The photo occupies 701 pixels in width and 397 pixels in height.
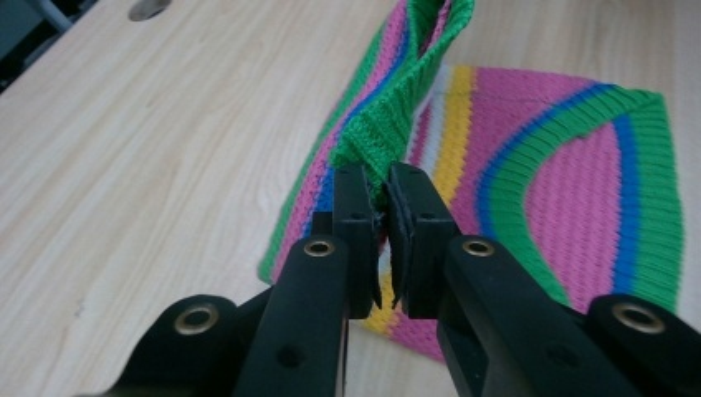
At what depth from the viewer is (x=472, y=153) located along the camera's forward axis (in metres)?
0.19

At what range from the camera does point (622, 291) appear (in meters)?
0.15

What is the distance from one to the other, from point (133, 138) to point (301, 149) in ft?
0.45

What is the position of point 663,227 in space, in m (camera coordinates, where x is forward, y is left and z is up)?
(0.158, -0.139, -0.013)

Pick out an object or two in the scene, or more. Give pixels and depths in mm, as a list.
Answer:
- green ribbed hem (397,108): 121 mm

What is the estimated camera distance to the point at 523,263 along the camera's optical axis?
0.16 meters

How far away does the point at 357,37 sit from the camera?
27.0cm

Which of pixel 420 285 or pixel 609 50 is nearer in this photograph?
pixel 420 285

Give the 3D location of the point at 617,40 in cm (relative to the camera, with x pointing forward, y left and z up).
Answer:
(21.9, -16.4, 9.7)

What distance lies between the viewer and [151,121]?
27.0 cm

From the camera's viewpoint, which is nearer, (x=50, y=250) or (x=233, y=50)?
(x=50, y=250)

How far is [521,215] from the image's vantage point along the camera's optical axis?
0.17 m

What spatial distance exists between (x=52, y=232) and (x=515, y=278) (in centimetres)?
28.3

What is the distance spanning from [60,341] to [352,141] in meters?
0.20

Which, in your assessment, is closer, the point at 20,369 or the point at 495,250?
the point at 495,250

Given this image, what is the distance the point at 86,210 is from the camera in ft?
0.78

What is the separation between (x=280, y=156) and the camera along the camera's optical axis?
8.92 inches

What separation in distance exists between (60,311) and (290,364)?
0.730ft
